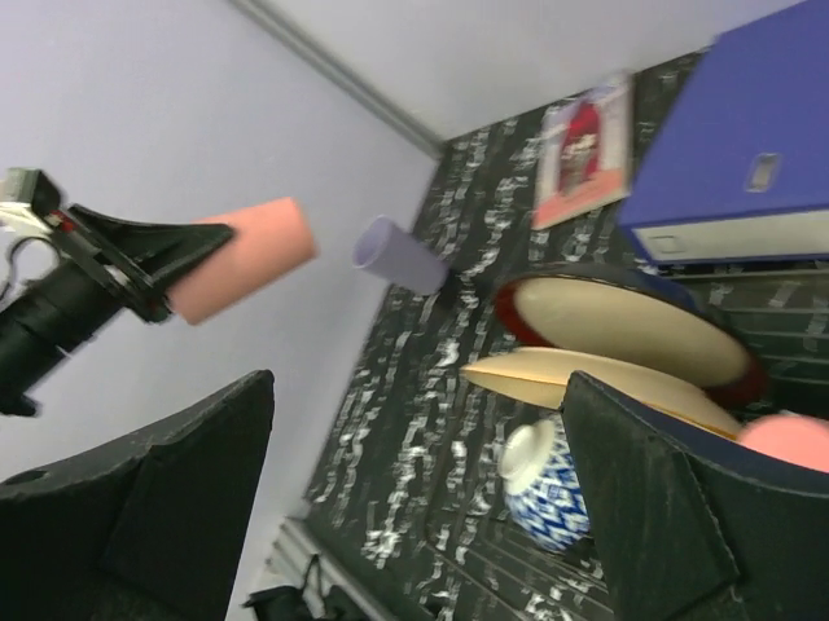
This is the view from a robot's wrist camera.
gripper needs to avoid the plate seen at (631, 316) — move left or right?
left
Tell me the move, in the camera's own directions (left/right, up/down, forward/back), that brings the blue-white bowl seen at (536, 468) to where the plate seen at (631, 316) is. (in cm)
right 5.3, then up 11.9, then back 5.0
